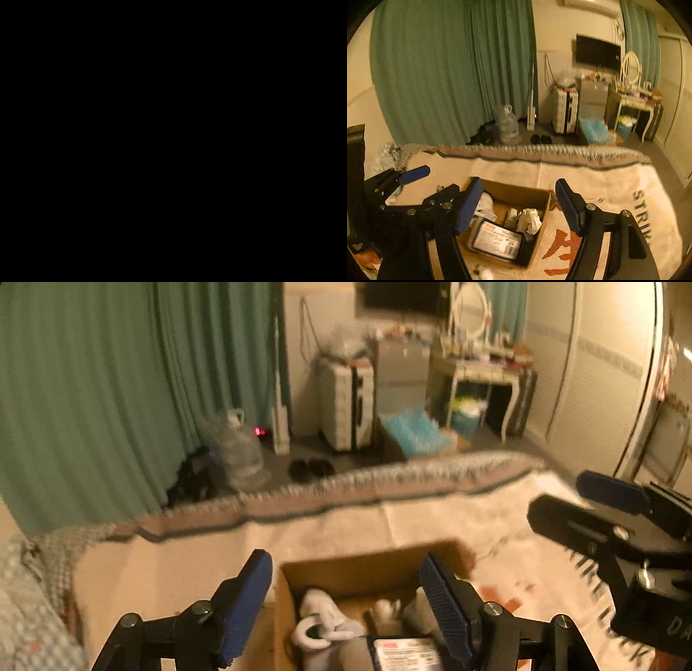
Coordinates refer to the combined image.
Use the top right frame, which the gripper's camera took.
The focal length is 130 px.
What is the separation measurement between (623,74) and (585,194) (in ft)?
6.687

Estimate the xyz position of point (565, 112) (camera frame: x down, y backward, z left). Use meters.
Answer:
(-0.394, -1.570, -0.580)

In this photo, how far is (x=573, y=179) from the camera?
414 millimetres

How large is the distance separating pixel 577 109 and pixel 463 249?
5.683 ft

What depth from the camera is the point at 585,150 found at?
0.528 meters

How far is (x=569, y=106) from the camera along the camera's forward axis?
4.935 feet

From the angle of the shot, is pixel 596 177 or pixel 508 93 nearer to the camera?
pixel 596 177

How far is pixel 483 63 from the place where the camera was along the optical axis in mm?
1703

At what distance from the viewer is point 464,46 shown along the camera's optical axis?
4.364ft

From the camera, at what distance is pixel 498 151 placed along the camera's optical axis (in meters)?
0.546

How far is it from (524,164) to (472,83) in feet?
5.692

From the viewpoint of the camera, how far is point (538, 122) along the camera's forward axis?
2150 mm

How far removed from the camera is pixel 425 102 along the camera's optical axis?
0.948m

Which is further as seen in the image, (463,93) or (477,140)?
(477,140)

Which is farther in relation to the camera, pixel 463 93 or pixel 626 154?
pixel 463 93

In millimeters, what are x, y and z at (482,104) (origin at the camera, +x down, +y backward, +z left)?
(-664, -2086, 608)

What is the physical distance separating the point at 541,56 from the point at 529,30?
0.455 meters

